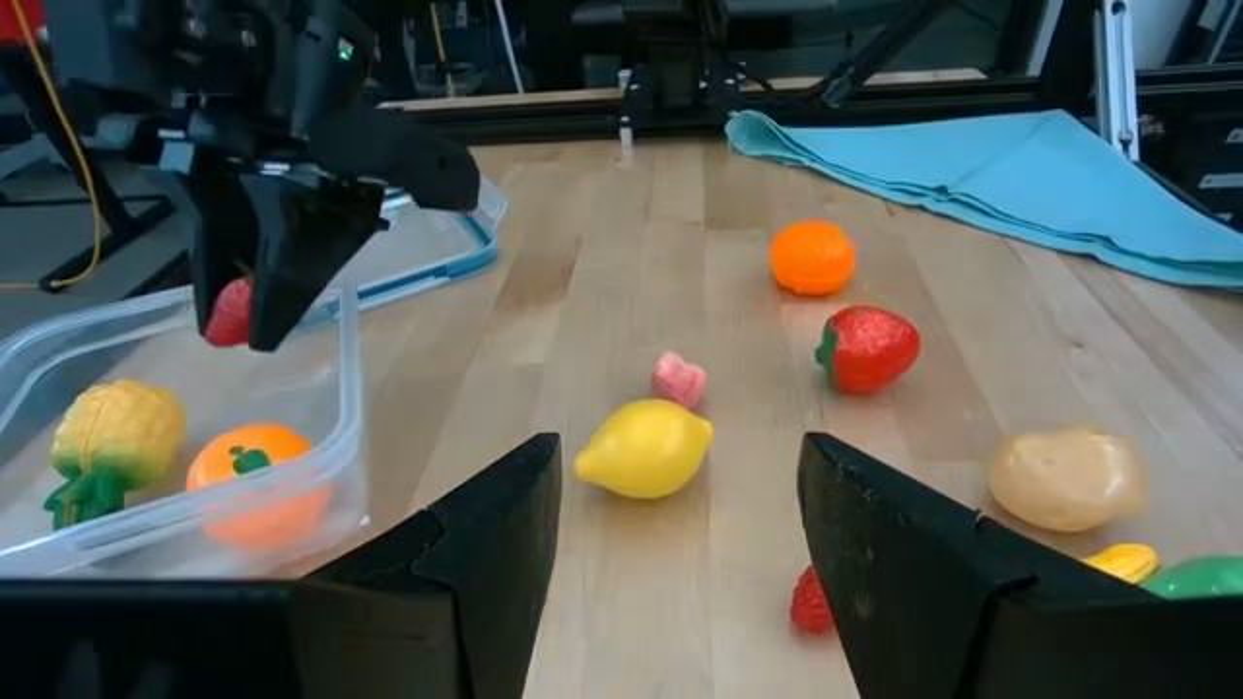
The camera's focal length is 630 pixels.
To fit around the strawberry seen at [869, 348], the fingers should spread 0.046 m.
In reality, the orange fruit seen at [808, 249] is 0.051 m wide.
The width of the yellow fruit seen at [641, 459] is 0.045 m.
Seen from the camera, of the orange fruit seen at [808, 249] and the strawberry seen at [869, 348] the further one is the orange fruit.
The estimated depth of the yellow fruit seen at [641, 459] from the camera is 0.265 m.
